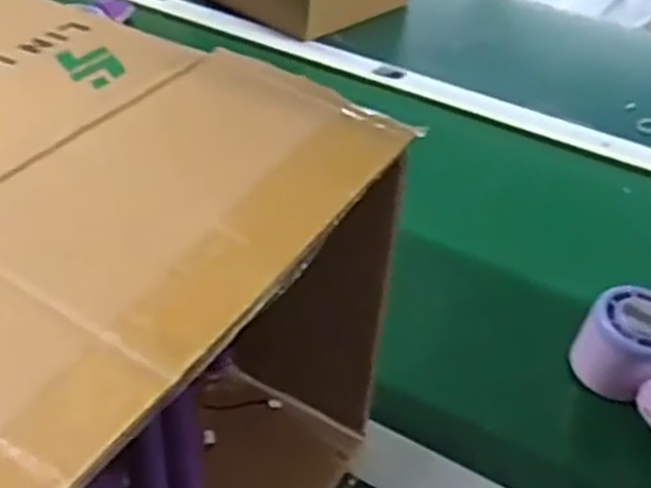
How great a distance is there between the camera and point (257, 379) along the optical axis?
515 millimetres

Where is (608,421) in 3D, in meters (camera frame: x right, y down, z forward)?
(0.190, 0.120, 0.558)

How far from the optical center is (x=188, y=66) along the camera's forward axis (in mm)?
367

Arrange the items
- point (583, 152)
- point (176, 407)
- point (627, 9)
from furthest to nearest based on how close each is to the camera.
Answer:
point (627, 9)
point (583, 152)
point (176, 407)

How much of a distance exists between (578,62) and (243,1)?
38.7cm

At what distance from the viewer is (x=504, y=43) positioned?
93.6 cm

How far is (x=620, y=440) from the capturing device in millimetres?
560

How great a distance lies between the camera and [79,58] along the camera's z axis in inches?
14.36

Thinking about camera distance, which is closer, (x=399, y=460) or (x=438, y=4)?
(x=399, y=460)

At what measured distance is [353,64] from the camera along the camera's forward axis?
2.889 ft

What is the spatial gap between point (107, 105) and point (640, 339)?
0.351 metres

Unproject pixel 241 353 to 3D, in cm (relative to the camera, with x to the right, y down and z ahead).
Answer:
(-5.4, 7.0, 51.7)

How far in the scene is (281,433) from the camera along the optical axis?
47.1cm

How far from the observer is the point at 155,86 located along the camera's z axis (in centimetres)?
35.0

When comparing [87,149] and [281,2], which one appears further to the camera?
[281,2]

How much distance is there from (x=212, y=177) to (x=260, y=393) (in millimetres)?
225

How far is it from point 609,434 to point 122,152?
0.399 m

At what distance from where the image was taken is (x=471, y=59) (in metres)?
0.908

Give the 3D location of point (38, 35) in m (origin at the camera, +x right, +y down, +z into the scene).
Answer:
(-0.138, -0.100, 0.382)

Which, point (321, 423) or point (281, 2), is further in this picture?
point (281, 2)

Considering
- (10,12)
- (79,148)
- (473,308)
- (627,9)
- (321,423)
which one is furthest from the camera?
(627,9)

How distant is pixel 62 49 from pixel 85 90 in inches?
1.67

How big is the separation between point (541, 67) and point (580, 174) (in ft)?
0.727
